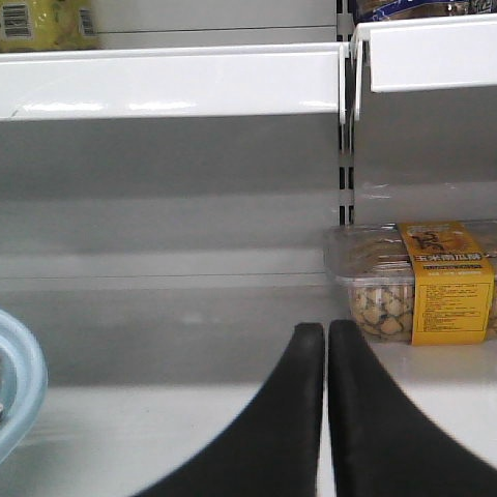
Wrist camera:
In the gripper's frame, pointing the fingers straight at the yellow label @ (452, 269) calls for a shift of 12.8 centimetres right and 13.8 centimetres down.
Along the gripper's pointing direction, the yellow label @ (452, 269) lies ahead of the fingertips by 33.8 centimetres.
